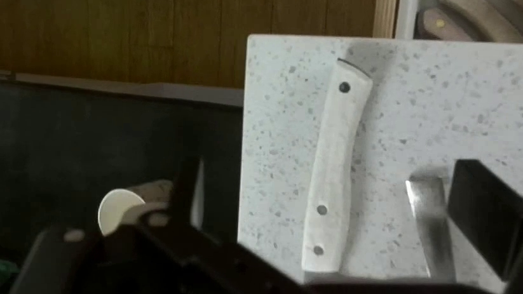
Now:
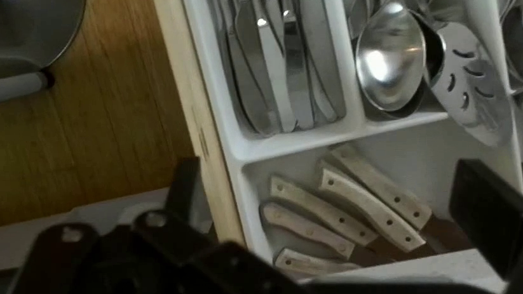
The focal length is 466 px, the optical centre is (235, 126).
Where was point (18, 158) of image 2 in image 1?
[122, 23]
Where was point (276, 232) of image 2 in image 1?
hidden
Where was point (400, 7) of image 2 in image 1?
out of view
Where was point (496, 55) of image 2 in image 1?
out of view
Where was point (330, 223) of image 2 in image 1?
hidden
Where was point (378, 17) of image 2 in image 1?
out of view
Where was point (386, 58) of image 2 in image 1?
out of view
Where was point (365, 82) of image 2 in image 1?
out of view
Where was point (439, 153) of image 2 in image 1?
out of view
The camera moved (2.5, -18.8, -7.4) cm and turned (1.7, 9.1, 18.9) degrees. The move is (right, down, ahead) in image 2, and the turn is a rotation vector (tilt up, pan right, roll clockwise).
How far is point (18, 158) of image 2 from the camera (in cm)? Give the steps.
Match in image 1: (122, 23)
Lens distortion: small
With the camera's turn undone = (122, 23) rotated by (-1.7, -9.1, -18.9) degrees = (15, 88)
Disparity in y = 88 - 158 = -70 px
Pixels from centre = 88 - 126 = -38 px
Depth = (focal length × move down - pixels from centre × move ahead) / disparity = (466 × (-18.8) - (-38) × (-7.4)) / (-70) = (-8760.8 - 281.2) / (-70) = -9042 / (-70) = 129.2 cm
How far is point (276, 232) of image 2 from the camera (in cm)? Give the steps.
Match in image 1: hidden, so can't triangulate
Estimated depth ≈ 45.2 cm
